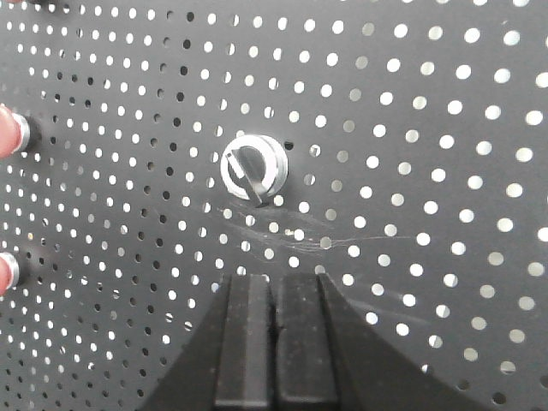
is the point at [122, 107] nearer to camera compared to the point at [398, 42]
no
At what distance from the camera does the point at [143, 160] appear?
about 28.9 centimeters
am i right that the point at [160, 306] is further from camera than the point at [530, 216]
yes
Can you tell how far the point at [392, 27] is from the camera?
about 21.6 centimeters
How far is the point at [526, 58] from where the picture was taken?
about 19.3 centimeters
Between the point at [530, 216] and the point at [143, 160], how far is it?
about 22.8 centimeters
